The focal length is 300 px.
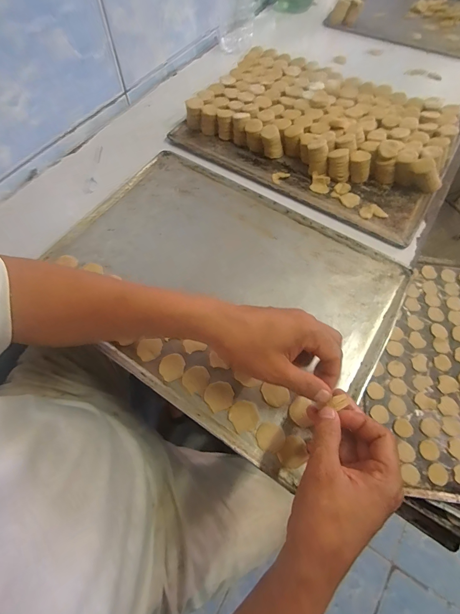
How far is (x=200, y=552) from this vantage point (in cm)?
42.8

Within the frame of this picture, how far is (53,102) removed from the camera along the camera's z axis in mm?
478

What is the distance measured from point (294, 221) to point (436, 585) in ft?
3.74

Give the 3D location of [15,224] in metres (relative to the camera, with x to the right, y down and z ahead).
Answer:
(-0.353, -0.136, 0.486)

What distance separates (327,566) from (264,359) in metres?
0.15

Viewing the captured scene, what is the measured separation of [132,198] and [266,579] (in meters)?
0.51

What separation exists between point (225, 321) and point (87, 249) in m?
0.29

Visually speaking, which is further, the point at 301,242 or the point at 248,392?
the point at 301,242

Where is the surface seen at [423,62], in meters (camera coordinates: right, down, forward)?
(0.433, -0.547, 0.660)

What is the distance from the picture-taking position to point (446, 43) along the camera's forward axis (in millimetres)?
751

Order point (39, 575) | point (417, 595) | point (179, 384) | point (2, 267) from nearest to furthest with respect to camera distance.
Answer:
point (39, 575)
point (2, 267)
point (179, 384)
point (417, 595)

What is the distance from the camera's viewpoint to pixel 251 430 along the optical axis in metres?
0.33

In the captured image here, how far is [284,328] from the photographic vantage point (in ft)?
0.86

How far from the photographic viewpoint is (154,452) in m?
0.46

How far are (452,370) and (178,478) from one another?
514mm

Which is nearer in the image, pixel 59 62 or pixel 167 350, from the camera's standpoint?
pixel 167 350

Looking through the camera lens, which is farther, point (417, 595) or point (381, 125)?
point (417, 595)

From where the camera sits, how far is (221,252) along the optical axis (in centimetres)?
44.5

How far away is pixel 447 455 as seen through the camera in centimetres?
48.5

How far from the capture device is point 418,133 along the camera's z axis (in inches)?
19.92

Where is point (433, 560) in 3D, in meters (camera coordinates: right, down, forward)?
(0.600, 0.746, 0.869)

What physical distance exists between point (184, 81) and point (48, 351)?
633mm

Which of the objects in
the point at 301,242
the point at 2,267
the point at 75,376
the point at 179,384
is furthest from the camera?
the point at 75,376
